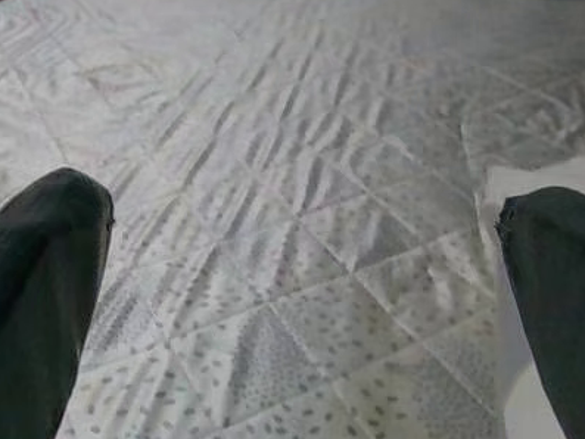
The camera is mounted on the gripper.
Input: Depth to pixel <263, 145>, please. Report lengths in centimeters.
Output: 76.8 cm.
Input: Give me the range from the camera to pixel <472, 155>. Report lengths in centimeters.
Output: 76.3 cm.
Input: Estimate, in the real 3D scene, the distance from pixel <263, 145> to pixel <501, 34>. Report lengths in centimeters.
Output: 54.2 cm.
Input: Can you tell how far pixel <429, 103> is from the camera in centimeters?
Output: 86.3 cm.
